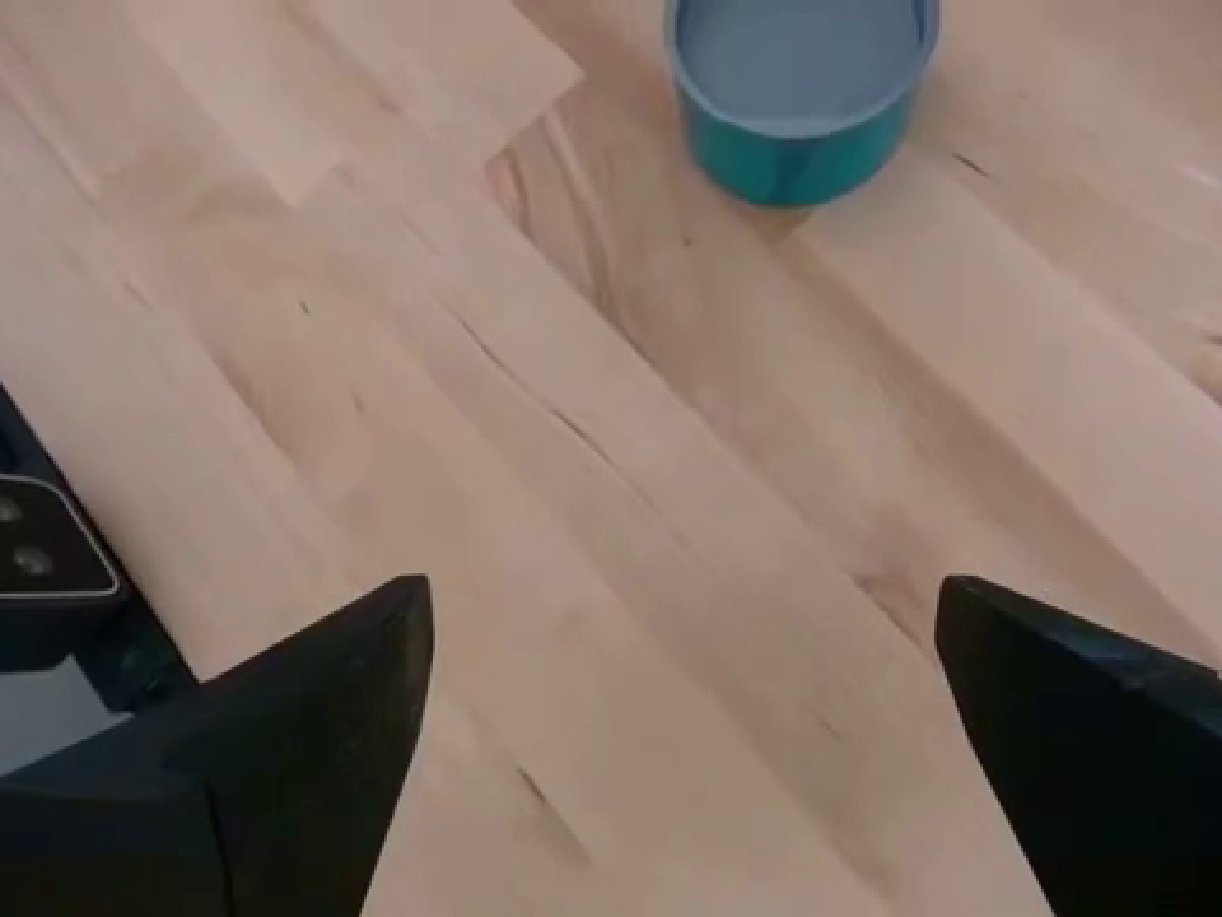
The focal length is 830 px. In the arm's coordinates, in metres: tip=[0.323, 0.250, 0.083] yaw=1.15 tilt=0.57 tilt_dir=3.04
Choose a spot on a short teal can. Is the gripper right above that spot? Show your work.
Short teal can: at (798, 72)
Where the gripper would land: (743, 611)
Offset right in the picture ≈ 0.018 m
Offset up in the picture ≈ 0.129 m
Picture right, in the arm's axes = (cos(yaw), sin(yaw)) = (cos(1.15), sin(1.15)) = (0.408, 0.913)
Picture up, in the arm's axes = (-sin(yaw), cos(yaw)) = (-0.913, 0.408)
Move = offset right × picture right + offset up × picture up = 0.018 × (0.408, 0.913) + 0.129 × (-0.913, 0.408) = (-0.110, 0.069) m
New position = tip + move = (0.323, 0.250) + (-0.110, 0.069) = (0.213, 0.319) m
Length of the move = √((-0.110)² + 0.069²) = 0.130 m
Lined up (within 0.02 m)? 0.130 ≥ 0.02, so no
